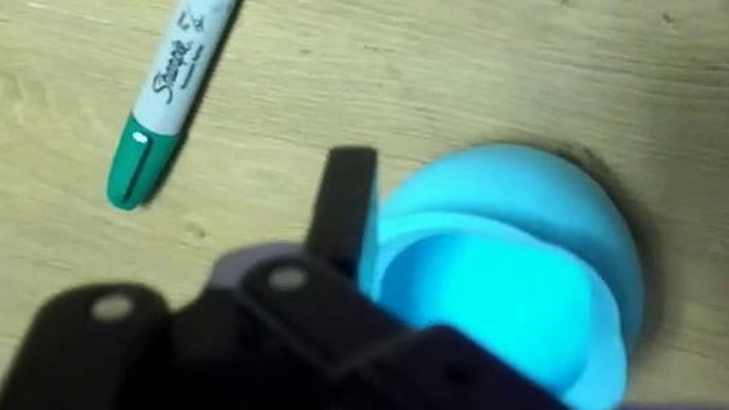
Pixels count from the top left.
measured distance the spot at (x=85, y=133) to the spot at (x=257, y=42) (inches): 4.3
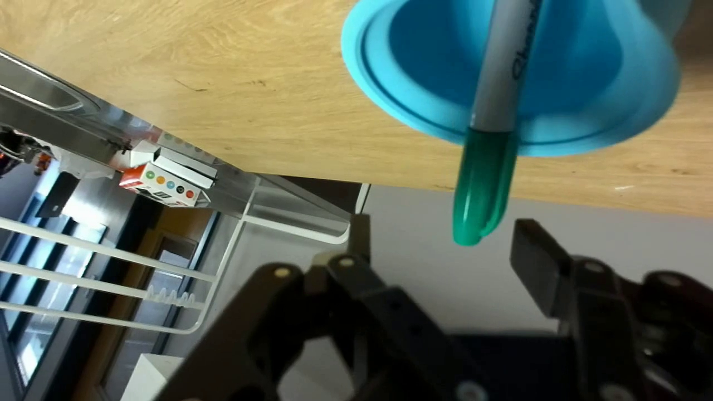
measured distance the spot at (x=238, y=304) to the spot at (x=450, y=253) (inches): 33.4
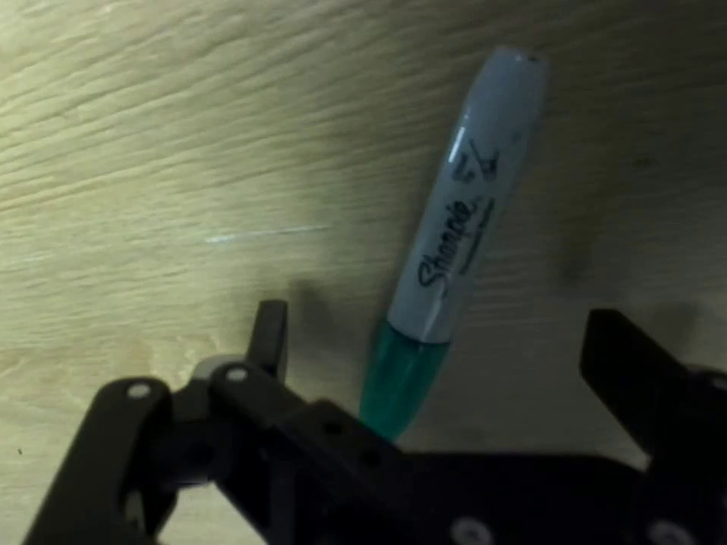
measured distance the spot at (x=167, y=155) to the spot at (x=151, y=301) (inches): 2.3
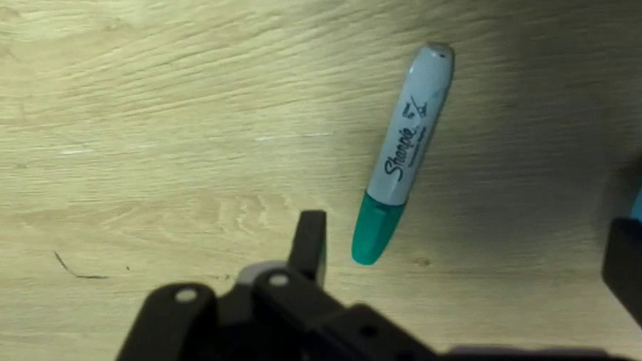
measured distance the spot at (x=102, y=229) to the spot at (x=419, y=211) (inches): 8.1
